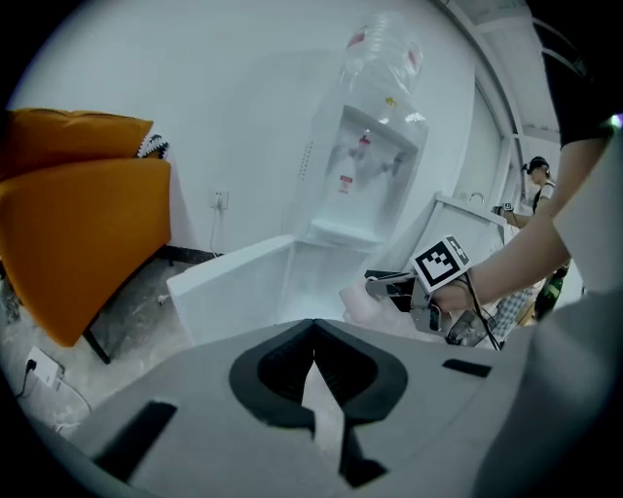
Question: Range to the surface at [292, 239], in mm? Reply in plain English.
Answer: Approximately 370 mm.

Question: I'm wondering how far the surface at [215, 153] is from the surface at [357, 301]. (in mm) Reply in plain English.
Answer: I'd say 759 mm.

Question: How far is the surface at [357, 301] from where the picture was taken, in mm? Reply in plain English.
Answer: It's roughly 302 mm from the lens.

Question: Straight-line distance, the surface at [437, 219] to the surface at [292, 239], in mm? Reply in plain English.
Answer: It's about 1095 mm.

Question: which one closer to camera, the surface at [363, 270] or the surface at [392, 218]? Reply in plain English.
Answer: The surface at [392, 218].

